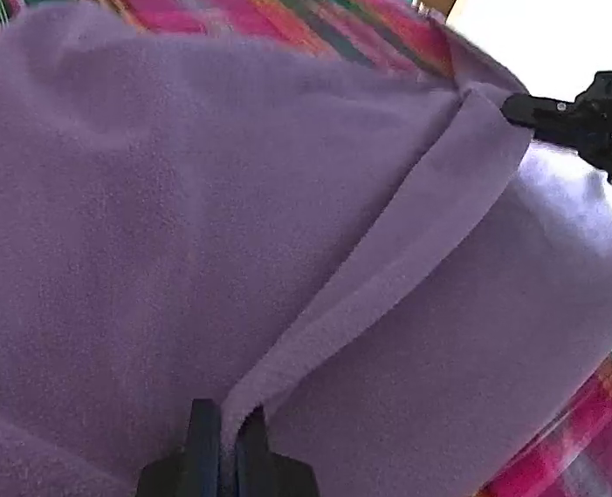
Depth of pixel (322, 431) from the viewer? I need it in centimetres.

About 14.9 centimeters

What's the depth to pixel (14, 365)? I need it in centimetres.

About 11.9 centimeters

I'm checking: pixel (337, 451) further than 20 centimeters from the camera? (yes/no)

No

